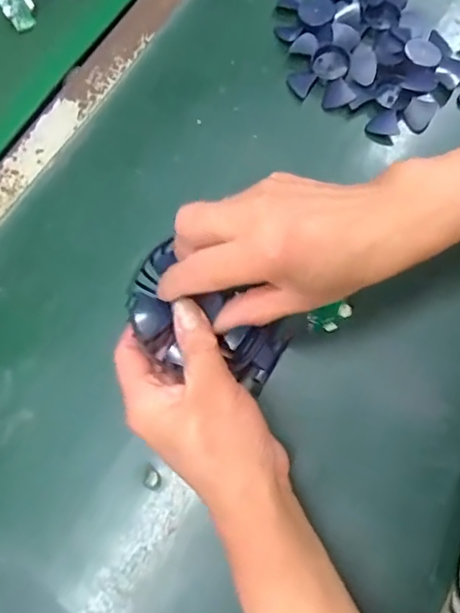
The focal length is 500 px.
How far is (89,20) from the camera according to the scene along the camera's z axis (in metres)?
0.463

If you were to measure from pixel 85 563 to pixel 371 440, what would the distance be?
20.2 centimetres

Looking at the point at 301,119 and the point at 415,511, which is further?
the point at 301,119

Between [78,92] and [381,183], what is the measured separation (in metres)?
0.278

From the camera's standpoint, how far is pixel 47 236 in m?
0.373

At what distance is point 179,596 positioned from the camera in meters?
0.333

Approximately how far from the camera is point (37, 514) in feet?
1.135

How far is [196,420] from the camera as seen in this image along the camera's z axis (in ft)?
0.882

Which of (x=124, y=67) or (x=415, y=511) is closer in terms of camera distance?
(x=415, y=511)

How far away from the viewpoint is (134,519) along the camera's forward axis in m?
0.344

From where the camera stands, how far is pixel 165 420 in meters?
0.280

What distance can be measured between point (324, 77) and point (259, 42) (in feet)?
0.219

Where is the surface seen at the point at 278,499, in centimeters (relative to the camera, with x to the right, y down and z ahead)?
(2.6, 10.0, 27.4)

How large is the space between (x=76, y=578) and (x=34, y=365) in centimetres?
13.9

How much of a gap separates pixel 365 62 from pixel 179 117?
16.1 centimetres

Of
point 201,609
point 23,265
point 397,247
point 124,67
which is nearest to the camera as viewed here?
point 397,247

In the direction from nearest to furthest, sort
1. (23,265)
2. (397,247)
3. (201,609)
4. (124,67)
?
(397,247)
(201,609)
(23,265)
(124,67)

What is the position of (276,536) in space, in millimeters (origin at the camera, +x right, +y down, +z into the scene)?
(24, 116, 268)

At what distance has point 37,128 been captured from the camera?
406 mm

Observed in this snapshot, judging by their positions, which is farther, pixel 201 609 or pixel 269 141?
pixel 269 141

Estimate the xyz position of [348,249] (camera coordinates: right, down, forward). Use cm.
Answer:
(6.0, -2.9, 25.0)

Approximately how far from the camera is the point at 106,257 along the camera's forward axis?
0.370m

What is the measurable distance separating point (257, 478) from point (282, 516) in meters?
0.025
